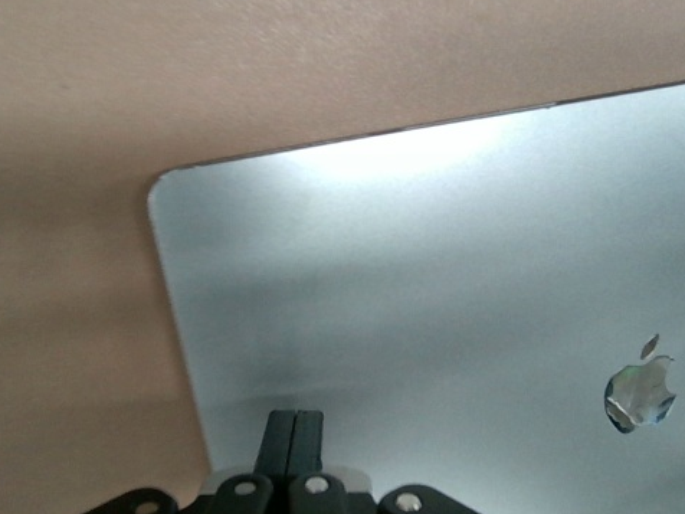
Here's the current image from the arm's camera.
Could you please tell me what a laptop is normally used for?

Computing tasks, such as work or browsing

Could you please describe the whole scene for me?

A silver laptop-like device with a shiny apple-shaped logo lies on a plain brownish surface, with its right side running out of view. Light reflects off its smooth metallic face. Part of a black gripper with round metal fasteners is visible at the bottom edge.

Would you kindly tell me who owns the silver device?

I can't tell that from the photo.

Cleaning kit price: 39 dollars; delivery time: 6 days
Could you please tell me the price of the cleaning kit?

39 dollars

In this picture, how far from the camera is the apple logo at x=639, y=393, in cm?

21.4cm

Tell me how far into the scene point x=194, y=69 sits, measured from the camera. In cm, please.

14.9cm

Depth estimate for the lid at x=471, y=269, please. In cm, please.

18.0cm

